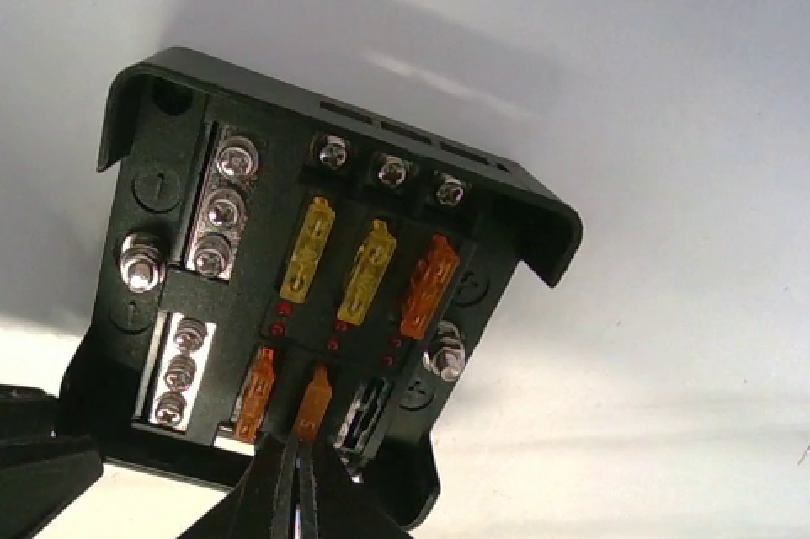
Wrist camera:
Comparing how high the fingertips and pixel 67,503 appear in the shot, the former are higher.
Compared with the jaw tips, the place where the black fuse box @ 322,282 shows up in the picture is higher.
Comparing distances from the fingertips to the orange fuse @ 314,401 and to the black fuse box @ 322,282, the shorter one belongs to the orange fuse.
